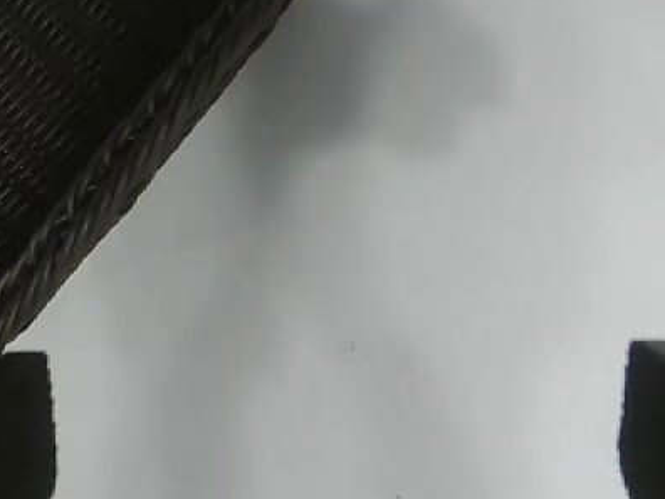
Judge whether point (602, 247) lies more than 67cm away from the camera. Nope
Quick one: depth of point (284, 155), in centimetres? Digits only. 35.7
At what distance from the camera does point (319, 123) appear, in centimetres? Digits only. 35.2
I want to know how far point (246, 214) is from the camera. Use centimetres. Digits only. 36.4
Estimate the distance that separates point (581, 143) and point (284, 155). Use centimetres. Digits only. 11.8
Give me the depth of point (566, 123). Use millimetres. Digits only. 323
